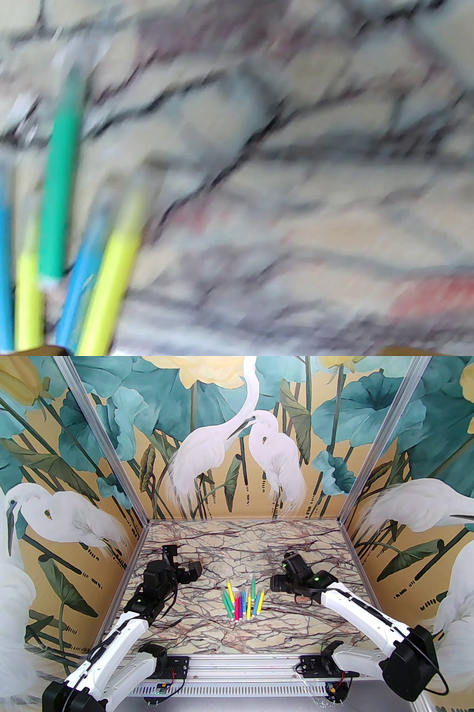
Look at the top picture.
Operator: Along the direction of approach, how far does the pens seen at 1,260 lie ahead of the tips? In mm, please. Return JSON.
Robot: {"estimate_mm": 104}
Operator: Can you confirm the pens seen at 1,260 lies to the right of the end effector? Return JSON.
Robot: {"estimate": false}
